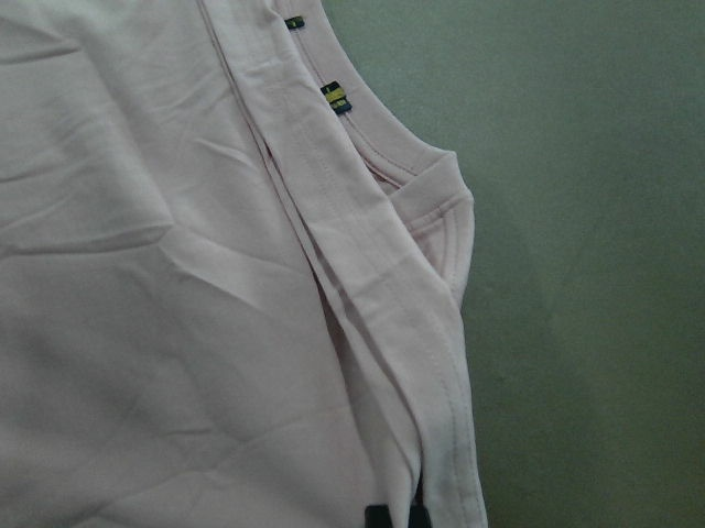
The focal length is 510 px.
point (637, 143) distance from lens: 22.6 centimeters.
direct distance point (272, 384)–point (87, 378): 7.3 centimeters.
point (469, 239) depth (from camera): 18.8 centimeters.
point-to-point distance point (594, 400)–point (637, 143): 11.7 centimeters.
